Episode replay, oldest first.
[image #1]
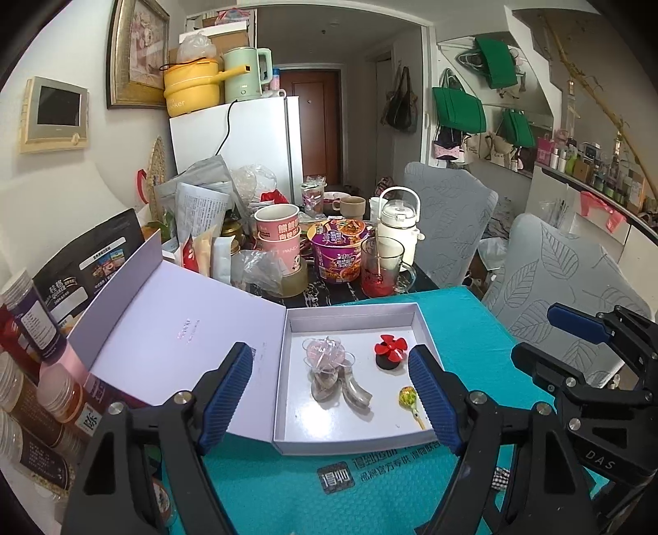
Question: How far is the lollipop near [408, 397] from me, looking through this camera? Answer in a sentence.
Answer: I'd say 12 inches.

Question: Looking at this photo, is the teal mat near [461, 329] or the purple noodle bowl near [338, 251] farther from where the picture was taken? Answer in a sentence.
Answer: I'd go with the purple noodle bowl.

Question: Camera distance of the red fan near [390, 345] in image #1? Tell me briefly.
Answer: Somewhere near 15 inches.

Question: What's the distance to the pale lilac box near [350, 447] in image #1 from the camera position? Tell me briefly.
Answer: Roughly 10 inches.

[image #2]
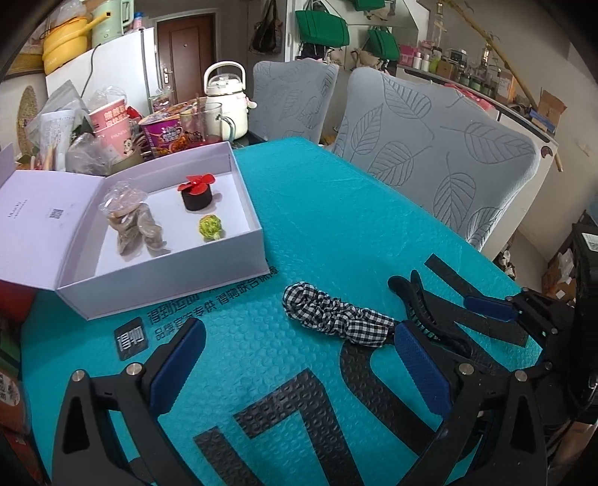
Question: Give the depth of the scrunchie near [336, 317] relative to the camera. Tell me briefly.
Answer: Depth: 7 inches.

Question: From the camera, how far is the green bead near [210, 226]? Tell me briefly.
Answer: Approximately 9 inches.

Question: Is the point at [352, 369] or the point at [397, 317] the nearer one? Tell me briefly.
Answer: The point at [352, 369], I think.

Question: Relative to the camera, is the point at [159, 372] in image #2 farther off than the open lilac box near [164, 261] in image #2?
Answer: Nope.

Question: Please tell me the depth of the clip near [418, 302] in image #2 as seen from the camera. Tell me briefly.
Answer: Roughly 7 inches from the viewpoint.

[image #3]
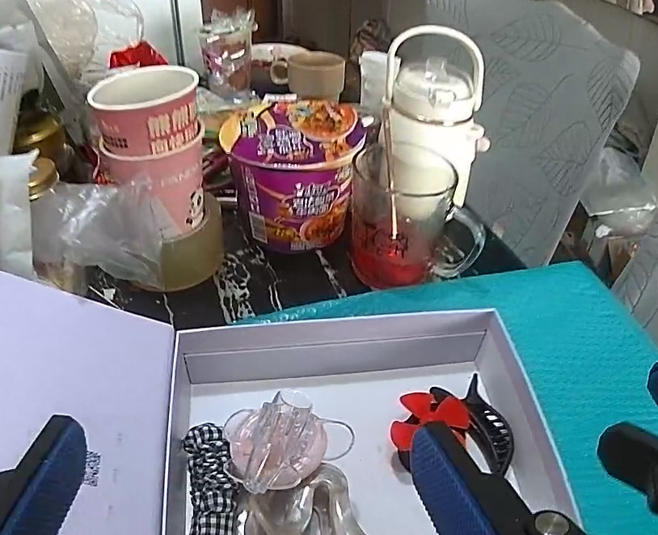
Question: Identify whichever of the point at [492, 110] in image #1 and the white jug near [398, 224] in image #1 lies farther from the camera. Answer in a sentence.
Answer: I think the point at [492, 110] in image #1.

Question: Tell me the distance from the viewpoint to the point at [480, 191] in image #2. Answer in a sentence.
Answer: I'd say 12 inches.

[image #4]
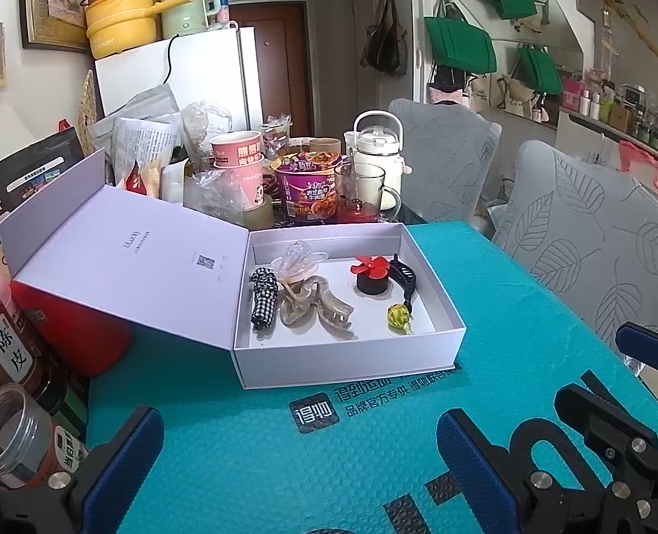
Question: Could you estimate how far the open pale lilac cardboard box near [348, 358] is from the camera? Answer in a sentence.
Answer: That's 12 inches.

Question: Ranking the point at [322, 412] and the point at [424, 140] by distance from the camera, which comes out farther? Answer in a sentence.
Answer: The point at [424, 140], it's more distant.

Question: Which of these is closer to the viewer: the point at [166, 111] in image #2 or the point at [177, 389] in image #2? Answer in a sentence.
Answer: The point at [177, 389] in image #2 is closer.

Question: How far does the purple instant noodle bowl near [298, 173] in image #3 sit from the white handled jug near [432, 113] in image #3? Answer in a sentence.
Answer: It comes to 6 inches.

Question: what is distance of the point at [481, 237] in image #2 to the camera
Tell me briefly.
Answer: Around 13 inches.

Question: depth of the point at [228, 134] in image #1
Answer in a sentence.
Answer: Its depth is about 30 inches.

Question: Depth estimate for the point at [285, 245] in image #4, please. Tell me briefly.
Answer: Looks like 18 inches.

